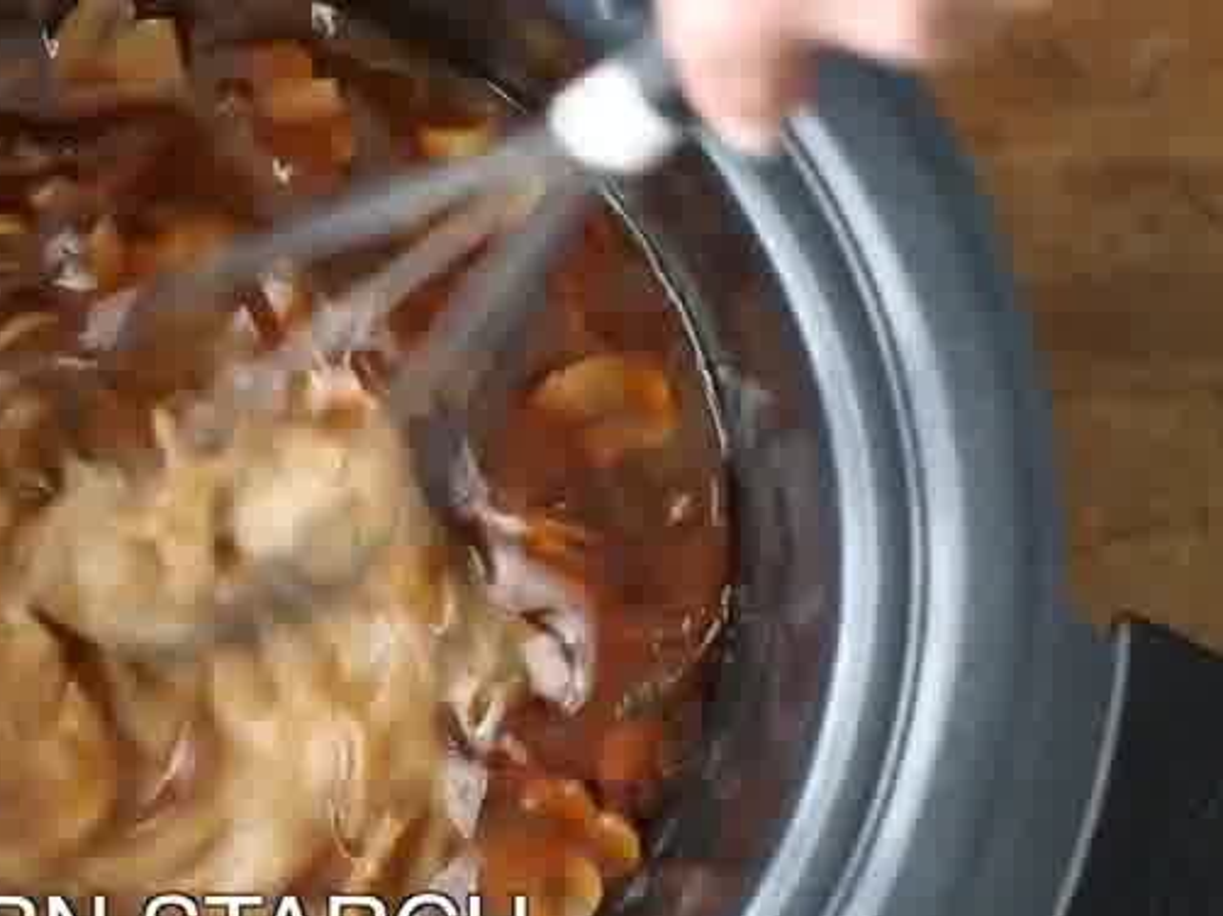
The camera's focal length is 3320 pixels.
<question>How far does the whisk handle near (624, 110) lie from the point of view of this shot in mm? Return JSON.</question>
<answer>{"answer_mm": 557}</answer>
<question>What is the distance between the camera and the sliced mushroom near (612, 405) in mm? Return JSON.</question>
<answer>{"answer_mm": 674}</answer>
<question>Distance of the metal whisk near (471, 215) from the lens in mm? Return JSON.</question>
<answer>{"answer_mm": 662}</answer>
